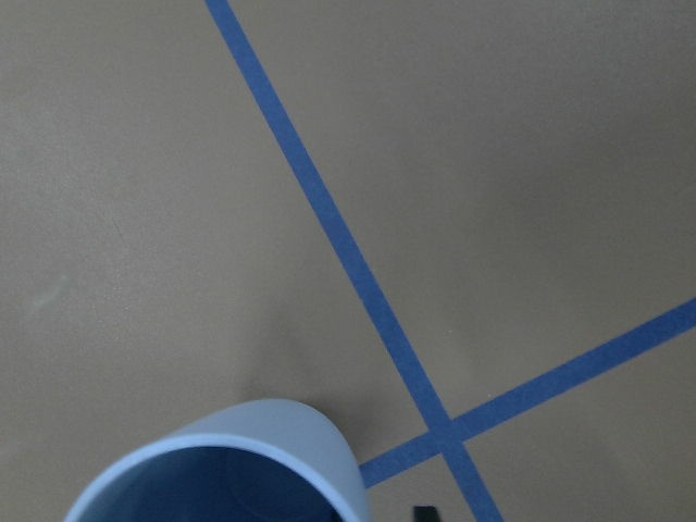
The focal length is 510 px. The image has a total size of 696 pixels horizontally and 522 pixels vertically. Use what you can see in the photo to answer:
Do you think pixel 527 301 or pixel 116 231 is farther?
pixel 116 231

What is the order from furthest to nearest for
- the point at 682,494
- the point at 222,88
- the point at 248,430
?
the point at 222,88, the point at 682,494, the point at 248,430

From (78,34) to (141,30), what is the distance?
1.38 inches

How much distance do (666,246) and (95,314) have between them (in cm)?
25.6

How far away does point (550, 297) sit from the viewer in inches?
8.30

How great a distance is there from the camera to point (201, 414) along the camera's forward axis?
23.2 cm

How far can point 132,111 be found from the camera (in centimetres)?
24.8

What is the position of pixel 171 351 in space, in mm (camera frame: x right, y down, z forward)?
(-83, 41, 236)

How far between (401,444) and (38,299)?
0.617 ft

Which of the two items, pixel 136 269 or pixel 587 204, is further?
pixel 136 269

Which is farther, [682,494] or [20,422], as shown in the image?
[20,422]

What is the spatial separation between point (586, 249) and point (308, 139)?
0.426ft

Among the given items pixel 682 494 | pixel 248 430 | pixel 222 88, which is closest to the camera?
pixel 248 430

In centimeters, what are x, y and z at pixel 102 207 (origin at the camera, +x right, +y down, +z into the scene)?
(-12.0, -2.8, 24.7)

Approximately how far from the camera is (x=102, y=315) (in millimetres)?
243

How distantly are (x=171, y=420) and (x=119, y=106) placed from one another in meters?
0.15

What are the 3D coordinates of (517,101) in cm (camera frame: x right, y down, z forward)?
(7.3, -7.0, 21.8)

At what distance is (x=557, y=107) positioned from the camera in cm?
21.6

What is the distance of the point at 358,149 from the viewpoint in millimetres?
228

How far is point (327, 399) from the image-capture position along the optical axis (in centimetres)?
22.2

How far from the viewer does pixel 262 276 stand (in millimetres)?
231

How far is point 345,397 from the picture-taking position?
0.726ft

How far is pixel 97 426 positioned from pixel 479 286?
18.9 centimetres
